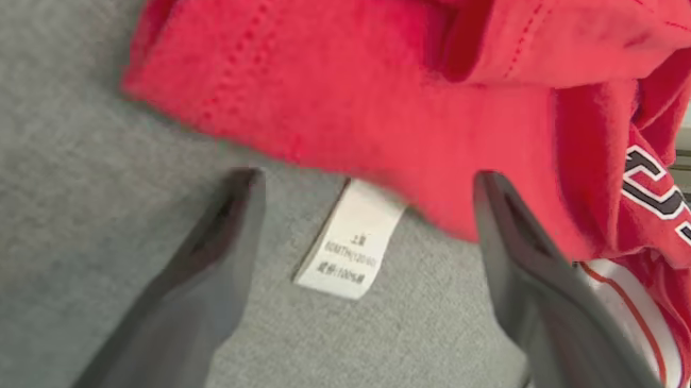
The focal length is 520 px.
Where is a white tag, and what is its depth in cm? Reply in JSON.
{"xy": [343, 262], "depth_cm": 12.6}
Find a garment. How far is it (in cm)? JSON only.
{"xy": [423, 19], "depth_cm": 11.2}
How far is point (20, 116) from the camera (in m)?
0.07
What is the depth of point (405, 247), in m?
0.14
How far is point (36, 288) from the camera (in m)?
0.08
